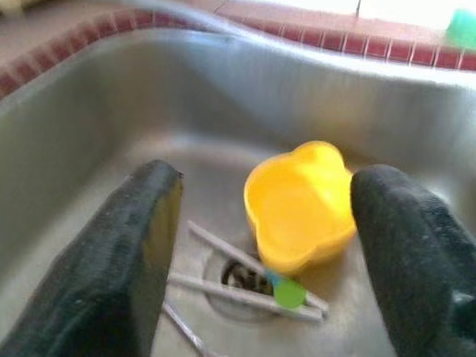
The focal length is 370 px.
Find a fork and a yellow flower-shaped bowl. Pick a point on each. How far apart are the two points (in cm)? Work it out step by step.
Fork: pixel (208, 355), depth ≈ 28.6 cm
Yellow flower-shaped bowl: pixel (302, 202), depth ≈ 31.9 cm
Offset in the image plane ≈ 14.0 cm
Depth offset = 31.9 - 28.6 = 3.3 cm
Straight-line distance = √(offset in the image plane² + depth offset²) = √(14.0² + 3.3²) = 14.4 cm
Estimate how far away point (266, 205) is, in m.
0.321
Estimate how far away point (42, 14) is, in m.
0.359
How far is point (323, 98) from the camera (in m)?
0.339
